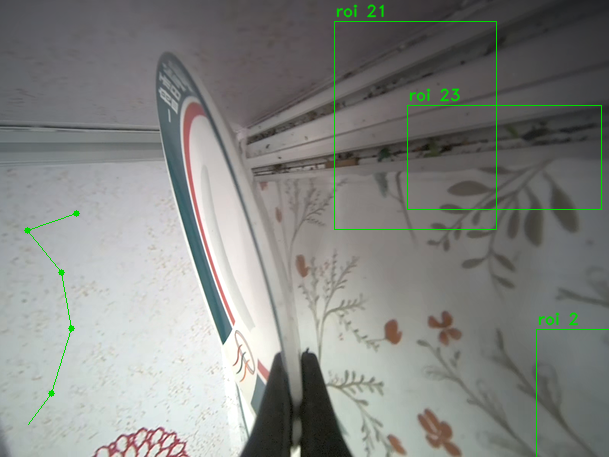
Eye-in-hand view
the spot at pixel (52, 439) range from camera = 0.323 meters
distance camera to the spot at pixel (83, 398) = 0.337 meters
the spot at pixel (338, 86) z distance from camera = 0.186 meters
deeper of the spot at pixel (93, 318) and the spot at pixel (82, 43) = the spot at pixel (93, 318)
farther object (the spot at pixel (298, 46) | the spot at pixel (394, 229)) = the spot at pixel (298, 46)
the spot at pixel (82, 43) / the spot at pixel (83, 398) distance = 0.411 meters
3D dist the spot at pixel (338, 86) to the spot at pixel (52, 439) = 0.512 meters
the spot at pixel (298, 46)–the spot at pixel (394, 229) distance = 0.111 meters
